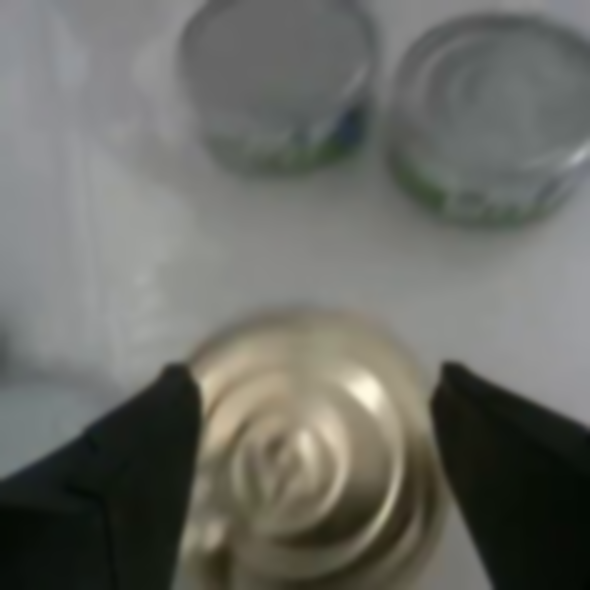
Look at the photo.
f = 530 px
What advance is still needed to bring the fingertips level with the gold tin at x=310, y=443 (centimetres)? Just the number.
3.0
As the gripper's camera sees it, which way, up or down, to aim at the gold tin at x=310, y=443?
down
